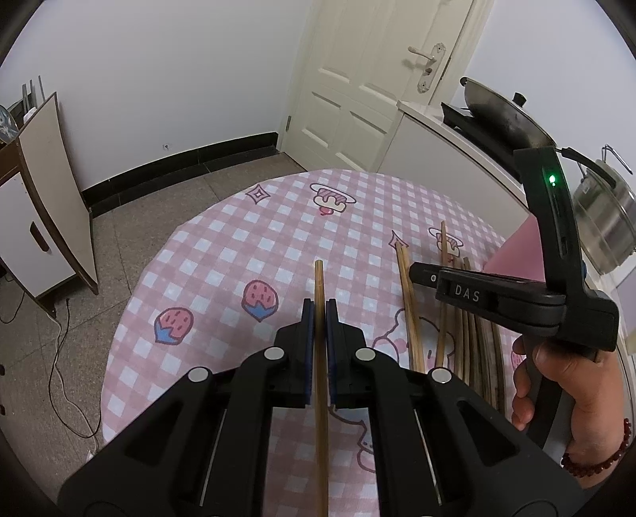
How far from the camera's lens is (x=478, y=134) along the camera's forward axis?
0.423 meters

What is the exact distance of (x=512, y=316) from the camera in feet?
0.290

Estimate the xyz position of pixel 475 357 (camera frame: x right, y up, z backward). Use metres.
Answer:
(0.143, -0.103, -0.177)

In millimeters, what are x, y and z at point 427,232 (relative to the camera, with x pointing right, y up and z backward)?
(127, 15, -276)

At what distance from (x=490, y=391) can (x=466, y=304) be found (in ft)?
0.437

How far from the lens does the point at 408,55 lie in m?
0.773

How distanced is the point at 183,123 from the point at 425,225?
1.359m

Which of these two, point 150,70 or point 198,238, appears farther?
point 150,70

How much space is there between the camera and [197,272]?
6.67 inches

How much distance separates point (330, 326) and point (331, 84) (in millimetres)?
1373

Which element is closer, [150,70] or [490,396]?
[490,396]

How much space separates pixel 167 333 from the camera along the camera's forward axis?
13.4 cm

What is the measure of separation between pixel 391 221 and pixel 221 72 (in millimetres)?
1311

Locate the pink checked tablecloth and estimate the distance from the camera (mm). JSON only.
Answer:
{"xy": [239, 247], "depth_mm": 195}

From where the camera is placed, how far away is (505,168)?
41.6 centimetres

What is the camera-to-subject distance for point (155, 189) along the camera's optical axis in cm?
112.3

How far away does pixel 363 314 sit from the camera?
0.185 m

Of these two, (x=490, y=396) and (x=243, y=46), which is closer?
(x=490, y=396)
